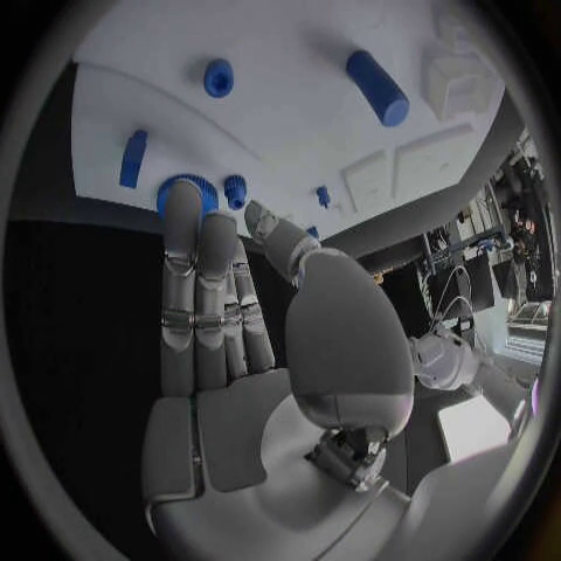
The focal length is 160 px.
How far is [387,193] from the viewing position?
0.607 ft

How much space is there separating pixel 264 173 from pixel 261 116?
0.05 m

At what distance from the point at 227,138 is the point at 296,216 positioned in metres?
0.14

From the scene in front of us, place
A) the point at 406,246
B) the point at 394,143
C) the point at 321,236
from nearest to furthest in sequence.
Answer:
the point at 394,143 < the point at 321,236 < the point at 406,246

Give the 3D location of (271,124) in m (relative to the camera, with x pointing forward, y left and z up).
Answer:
(0.087, 0.003, 0.085)

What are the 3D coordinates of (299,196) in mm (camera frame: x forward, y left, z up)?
(178, -28, 80)

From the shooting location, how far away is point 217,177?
0.12 metres

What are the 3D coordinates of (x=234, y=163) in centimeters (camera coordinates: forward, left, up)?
(11.5, 3.5, 7.8)

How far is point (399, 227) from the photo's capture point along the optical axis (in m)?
0.36

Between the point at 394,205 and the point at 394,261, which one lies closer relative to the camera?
the point at 394,205

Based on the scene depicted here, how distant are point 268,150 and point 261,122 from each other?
2.5 cm

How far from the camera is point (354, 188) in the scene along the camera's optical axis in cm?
16.5

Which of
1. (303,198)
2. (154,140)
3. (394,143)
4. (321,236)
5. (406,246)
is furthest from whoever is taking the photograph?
(406,246)

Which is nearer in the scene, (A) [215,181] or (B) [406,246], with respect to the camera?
(A) [215,181]

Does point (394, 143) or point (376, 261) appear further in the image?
point (376, 261)

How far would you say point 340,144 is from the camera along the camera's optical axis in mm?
109

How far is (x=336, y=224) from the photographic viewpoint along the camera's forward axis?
0.892 ft

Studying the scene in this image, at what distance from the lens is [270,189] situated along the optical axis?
157mm

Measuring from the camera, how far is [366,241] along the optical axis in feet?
1.43

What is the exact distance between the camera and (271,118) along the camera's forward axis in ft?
0.27

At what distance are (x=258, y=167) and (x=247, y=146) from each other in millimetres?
25

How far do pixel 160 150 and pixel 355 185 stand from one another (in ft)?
0.64

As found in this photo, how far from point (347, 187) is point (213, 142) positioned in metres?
0.16
